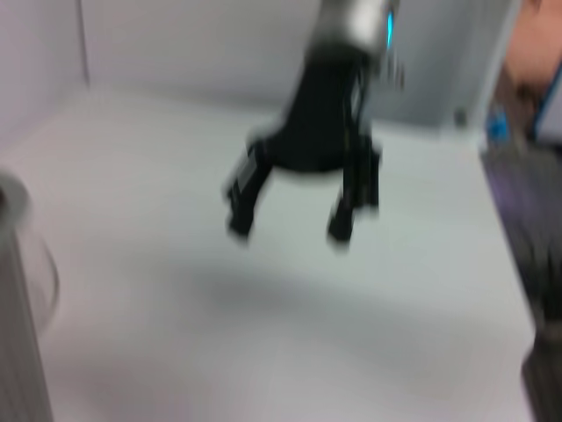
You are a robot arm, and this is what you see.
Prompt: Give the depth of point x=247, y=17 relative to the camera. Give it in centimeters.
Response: 74.0 centimetres

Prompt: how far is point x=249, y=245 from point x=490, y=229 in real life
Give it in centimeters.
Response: 25.6 centimetres

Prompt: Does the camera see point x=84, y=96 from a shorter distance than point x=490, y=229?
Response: nope

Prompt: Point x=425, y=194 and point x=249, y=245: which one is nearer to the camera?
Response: point x=249, y=245

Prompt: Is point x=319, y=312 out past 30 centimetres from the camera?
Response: yep

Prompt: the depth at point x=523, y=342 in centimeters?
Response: 44.0 centimetres

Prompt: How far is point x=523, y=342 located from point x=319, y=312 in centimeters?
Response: 16.7 centimetres

